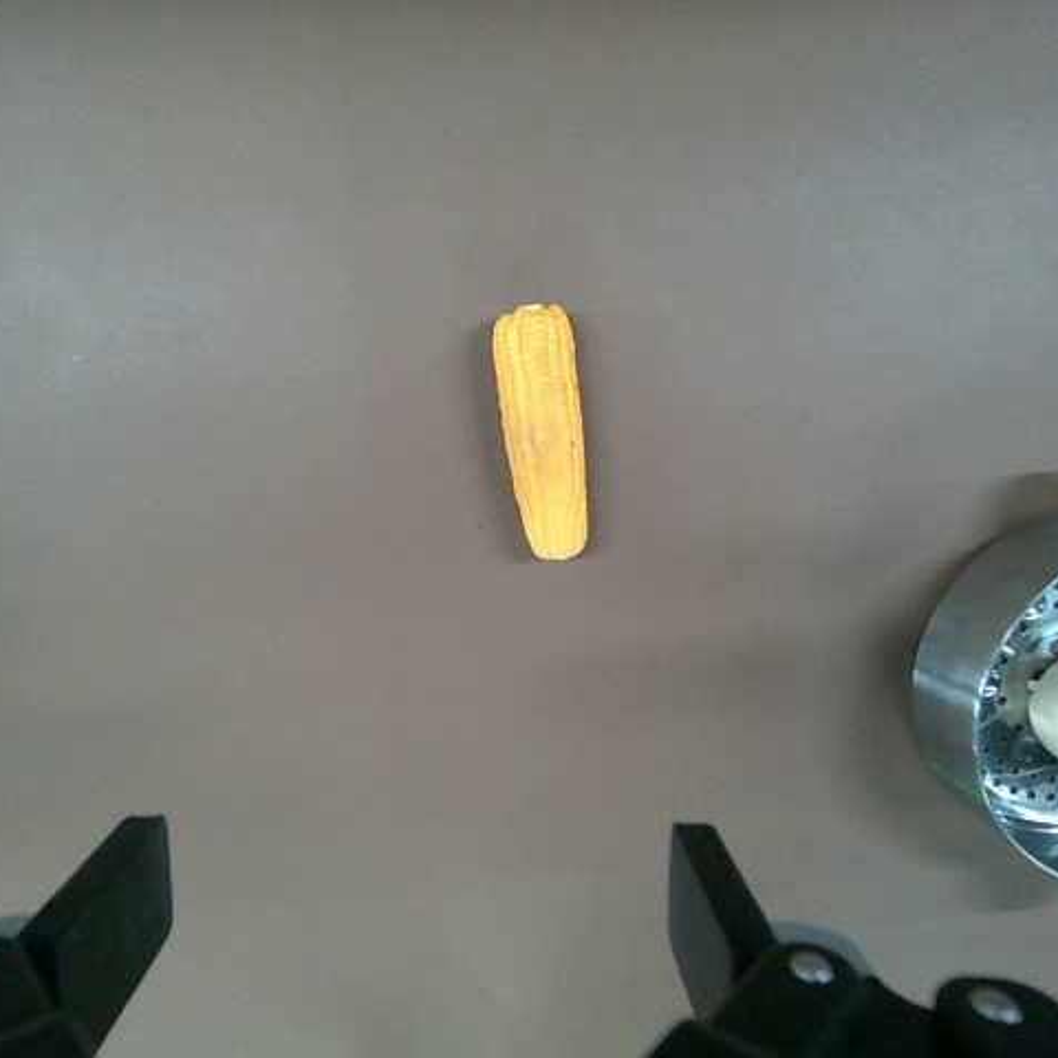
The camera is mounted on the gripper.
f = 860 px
Measured along its longest side, the corn at x=534, y=347 is about 15.5 cm.
Measured across, the corn at x=534, y=347 comes to 4.5 cm.
From where the picture was taken, the corn at x=534, y=347 is about 50.1 cm away.
